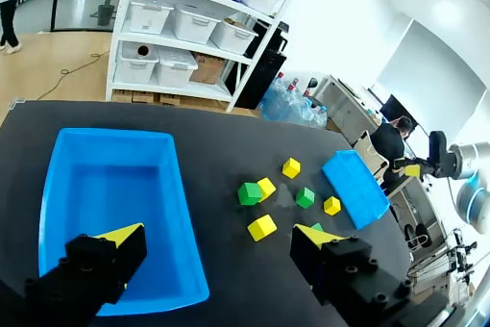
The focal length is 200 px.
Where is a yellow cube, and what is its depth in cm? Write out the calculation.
Location: (262, 226)
Endpoints: (250, 234), (273, 221)
Span in the image = √((273 − 250)² + (234 − 221)²) = 26 px
Real span ≈ 4.3 cm
Distance = focal length × real span / span in the image = 200 × 4.3 / 26 = 33.1 cm
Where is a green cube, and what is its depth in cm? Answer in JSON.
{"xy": [306, 197], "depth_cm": 38.7}
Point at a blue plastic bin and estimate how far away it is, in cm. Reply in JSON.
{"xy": [346, 170], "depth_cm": 46.4}
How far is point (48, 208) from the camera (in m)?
0.157
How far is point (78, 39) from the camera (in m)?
1.730
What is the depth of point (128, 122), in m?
0.368
